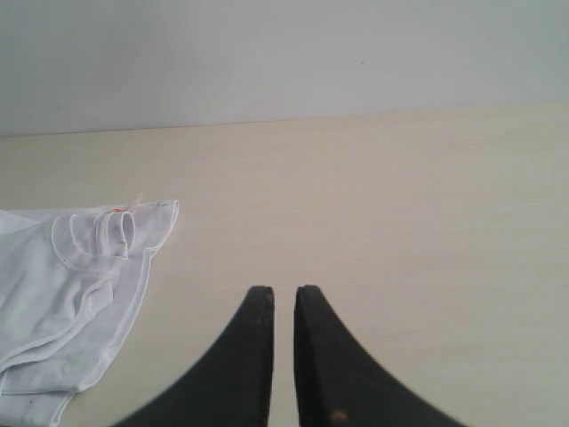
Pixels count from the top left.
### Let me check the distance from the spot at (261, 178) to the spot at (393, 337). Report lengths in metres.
0.264m

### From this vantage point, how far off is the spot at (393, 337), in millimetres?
331mm

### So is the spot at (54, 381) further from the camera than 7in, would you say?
Yes

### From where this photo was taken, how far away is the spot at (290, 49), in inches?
23.9in

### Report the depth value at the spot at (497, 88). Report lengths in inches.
25.2in

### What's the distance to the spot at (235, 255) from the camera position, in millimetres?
417mm

